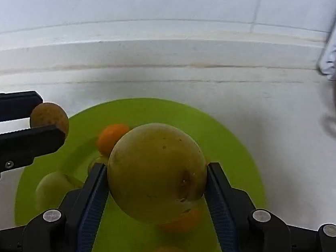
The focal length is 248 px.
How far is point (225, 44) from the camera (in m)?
0.31
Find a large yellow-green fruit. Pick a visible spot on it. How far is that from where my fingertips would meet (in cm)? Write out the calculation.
Where the fingertips would meet: pixel (158, 169), depth ~ 12.9 cm
Large yellow-green fruit: pixel (157, 171), depth ~ 9.5 cm
Forward = object depth - fingertip depth = 9.5 - 12.9 = -3.4 cm
Right of the fingertips ~ 0.0 cm
Down from the fingertips ~ -0.9 cm
Straight-line distance = sqrt(forward**2 + right**2 + down**2) = sqrt((-3.4)**2 + 0.0**2 + (-0.9)**2) = 3.5 cm
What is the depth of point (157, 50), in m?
0.32
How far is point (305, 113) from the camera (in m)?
0.28
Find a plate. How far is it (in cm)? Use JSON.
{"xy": [233, 147], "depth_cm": 22.5}
